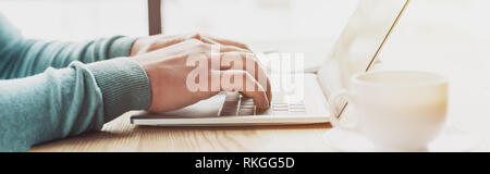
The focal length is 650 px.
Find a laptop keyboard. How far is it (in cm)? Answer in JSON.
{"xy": [252, 109], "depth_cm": 80.3}
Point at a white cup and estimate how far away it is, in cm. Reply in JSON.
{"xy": [397, 108], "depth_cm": 57.9}
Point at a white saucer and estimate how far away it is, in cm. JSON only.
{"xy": [365, 146], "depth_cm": 64.0}
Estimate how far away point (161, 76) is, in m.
0.78
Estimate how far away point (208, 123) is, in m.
0.76
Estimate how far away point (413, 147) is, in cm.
60.2
